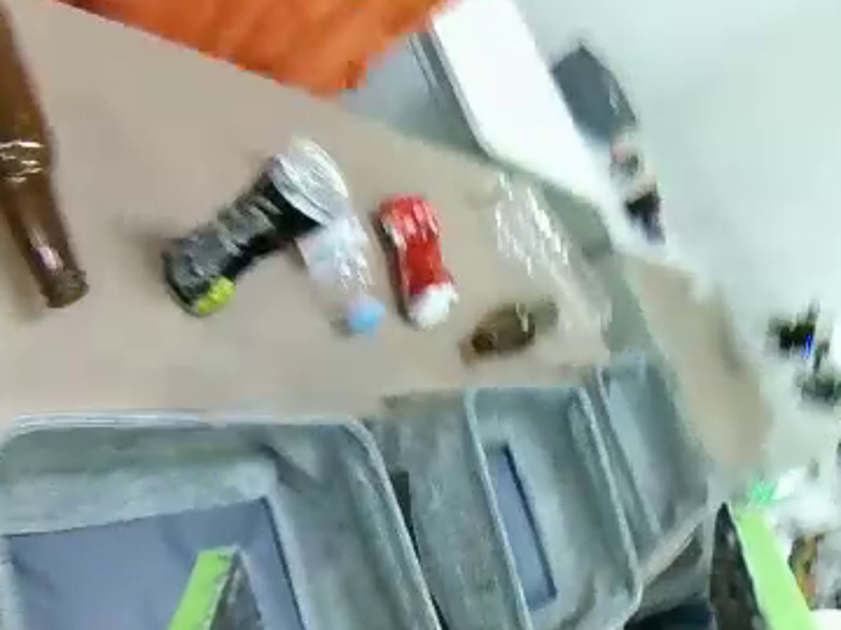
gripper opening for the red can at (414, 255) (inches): 2.1
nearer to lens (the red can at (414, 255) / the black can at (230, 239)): black can
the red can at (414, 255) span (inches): 5.2
